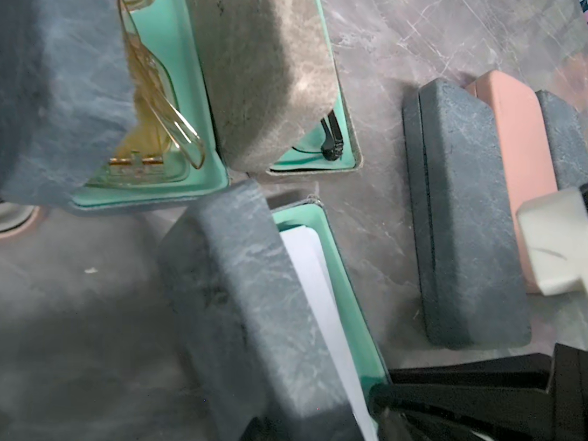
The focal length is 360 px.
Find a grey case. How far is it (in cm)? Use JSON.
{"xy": [467, 248], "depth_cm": 21.0}
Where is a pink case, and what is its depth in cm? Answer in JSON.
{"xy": [513, 102], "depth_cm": 28.8}
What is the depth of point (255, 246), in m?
0.100
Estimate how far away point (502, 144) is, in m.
0.266
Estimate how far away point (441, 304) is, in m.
0.211
